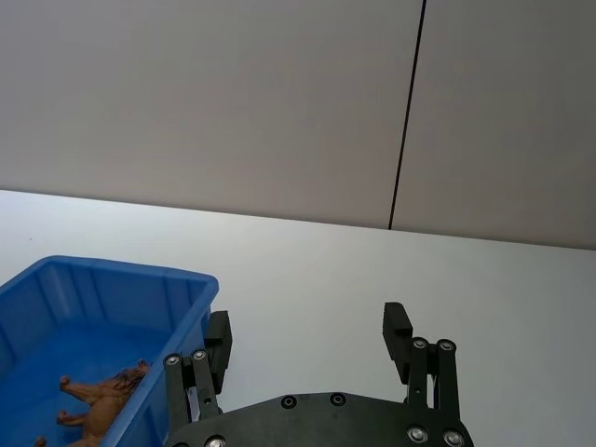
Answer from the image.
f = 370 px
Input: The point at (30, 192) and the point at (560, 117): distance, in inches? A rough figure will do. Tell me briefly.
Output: As the crow flies, the point at (30, 192) to the point at (560, 117) is 33in.
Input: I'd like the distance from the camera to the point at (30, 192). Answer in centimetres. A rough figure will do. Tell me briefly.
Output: The estimated depth of the point at (30, 192) from the camera is 65cm.
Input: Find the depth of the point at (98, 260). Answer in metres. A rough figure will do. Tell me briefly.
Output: Seen from the camera, the point at (98, 260) lies at a depth of 0.35m.
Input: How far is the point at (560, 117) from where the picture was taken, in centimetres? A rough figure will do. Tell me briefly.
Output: The estimated depth of the point at (560, 117) from the camera is 45cm.
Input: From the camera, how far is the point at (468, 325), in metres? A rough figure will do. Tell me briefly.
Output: The point at (468, 325) sits 0.39m from the camera.
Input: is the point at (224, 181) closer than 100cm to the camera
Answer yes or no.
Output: yes
